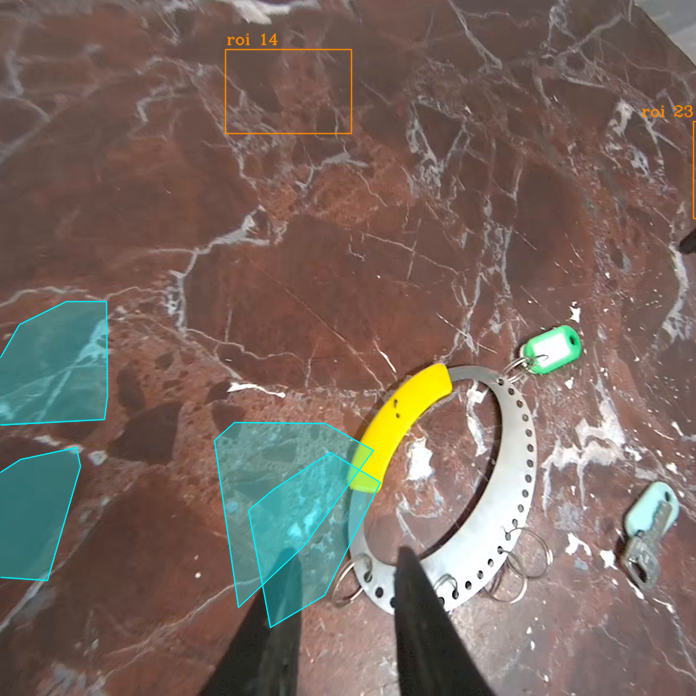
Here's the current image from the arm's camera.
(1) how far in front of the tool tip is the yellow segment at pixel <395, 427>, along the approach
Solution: 4.0 in.
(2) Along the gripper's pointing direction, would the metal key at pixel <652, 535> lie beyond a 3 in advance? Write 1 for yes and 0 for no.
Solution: 1
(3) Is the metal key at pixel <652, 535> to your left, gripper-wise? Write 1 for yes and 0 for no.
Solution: 0
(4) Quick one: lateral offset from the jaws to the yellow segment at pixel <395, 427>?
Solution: Right by 1.0 in.
